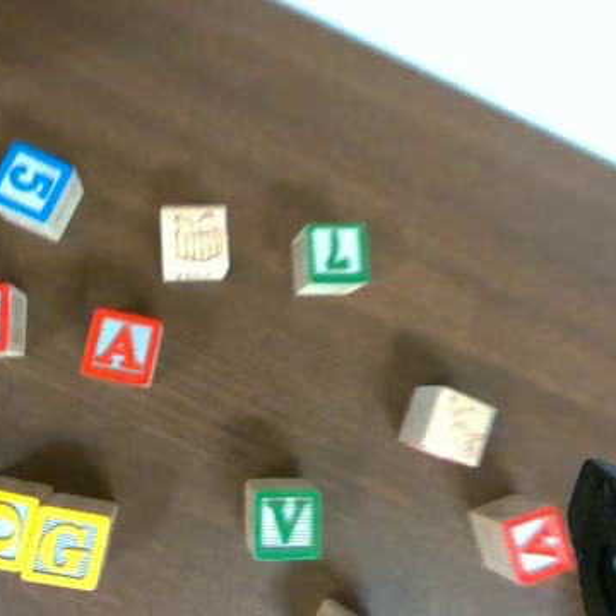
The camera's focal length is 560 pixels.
Query: The gripper is over the yellow-edged block seen at (74,522) and must go to the green-framed block seen at (283,507). Which way across the image should it move, right or left? Answer in JSON.
Result: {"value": "right"}
Query: If the robot clears objects from left to right in the image, which does it pick first, the green-framed block seen at (283,507) or the yellow-edged block seen at (74,522)? Answer in JSON.
Result: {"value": "the yellow-edged block"}
